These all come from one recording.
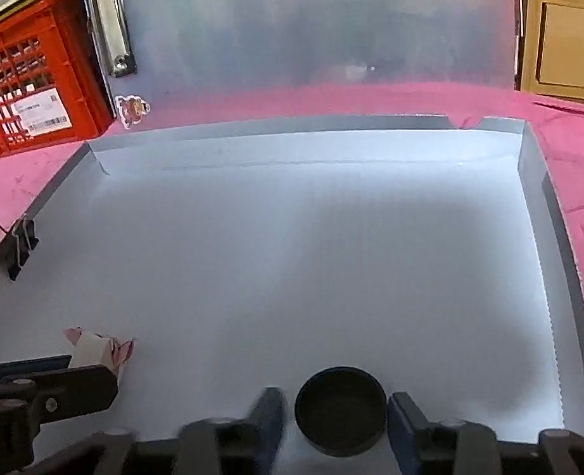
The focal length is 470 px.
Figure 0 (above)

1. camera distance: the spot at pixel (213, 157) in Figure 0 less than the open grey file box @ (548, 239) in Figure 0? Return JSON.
{"value": false}
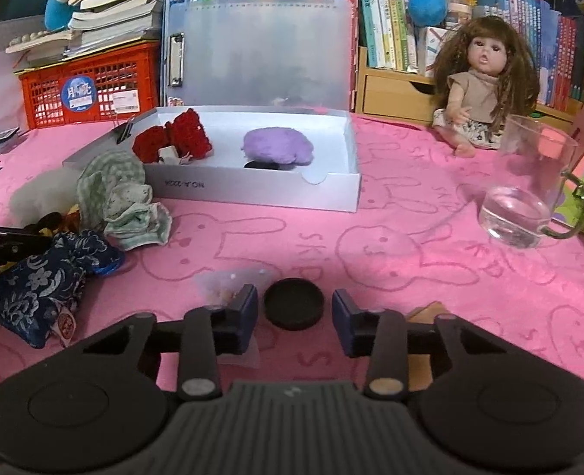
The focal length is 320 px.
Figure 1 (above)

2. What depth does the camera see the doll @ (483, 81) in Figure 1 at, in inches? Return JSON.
{"value_in": 16}
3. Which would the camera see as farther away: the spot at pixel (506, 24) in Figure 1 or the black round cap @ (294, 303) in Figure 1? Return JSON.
{"value": "spot at pixel (506, 24) in Figure 1"}
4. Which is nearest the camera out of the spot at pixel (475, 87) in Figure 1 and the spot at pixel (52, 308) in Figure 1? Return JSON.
{"value": "spot at pixel (52, 308) in Figure 1"}
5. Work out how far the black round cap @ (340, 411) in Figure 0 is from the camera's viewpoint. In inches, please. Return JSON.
{"value_in": 6}
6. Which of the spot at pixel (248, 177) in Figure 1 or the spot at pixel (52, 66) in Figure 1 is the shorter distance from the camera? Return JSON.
{"value": "spot at pixel (248, 177) in Figure 1"}
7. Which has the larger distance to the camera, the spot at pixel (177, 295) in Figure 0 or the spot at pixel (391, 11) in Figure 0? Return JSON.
{"value": "spot at pixel (391, 11) in Figure 0"}
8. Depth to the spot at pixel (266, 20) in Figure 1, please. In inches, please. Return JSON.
{"value_in": 18}
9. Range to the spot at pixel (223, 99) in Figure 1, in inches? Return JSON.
{"value_in": 20}
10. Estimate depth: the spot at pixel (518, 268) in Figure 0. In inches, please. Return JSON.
{"value_in": 8}
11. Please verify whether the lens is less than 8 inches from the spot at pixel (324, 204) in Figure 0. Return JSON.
{"value": false}
